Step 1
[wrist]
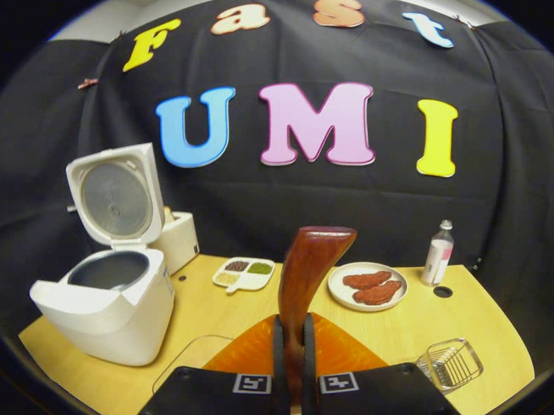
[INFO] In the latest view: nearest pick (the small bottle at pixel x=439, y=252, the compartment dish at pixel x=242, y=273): the small bottle
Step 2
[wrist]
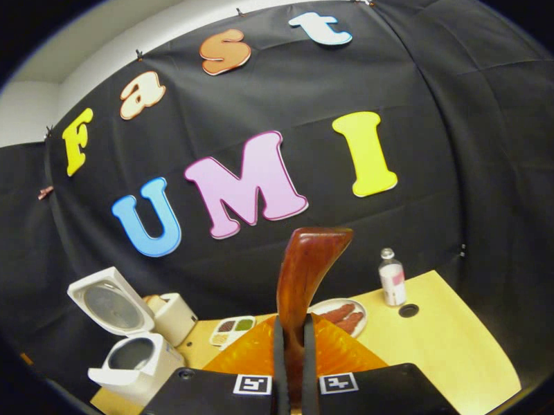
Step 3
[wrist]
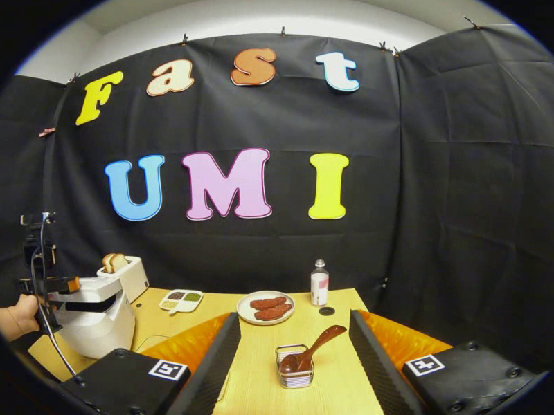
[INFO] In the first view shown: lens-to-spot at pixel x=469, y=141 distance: 21.3 in
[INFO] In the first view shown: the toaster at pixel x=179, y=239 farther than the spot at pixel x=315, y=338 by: 21.6 in
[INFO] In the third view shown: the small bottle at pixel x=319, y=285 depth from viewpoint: 26.5 in
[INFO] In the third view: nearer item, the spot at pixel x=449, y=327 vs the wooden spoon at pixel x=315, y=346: the wooden spoon at pixel x=315, y=346
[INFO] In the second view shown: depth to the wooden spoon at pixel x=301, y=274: 4.2 in
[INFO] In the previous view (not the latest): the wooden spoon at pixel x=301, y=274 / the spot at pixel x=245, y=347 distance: 2.1 in
